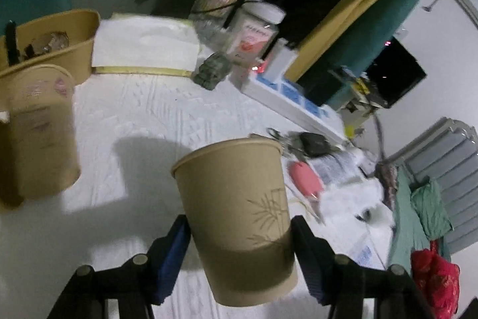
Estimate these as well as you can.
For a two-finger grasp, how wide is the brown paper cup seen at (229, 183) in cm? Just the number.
5.4
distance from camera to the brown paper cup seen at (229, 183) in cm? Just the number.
9.9
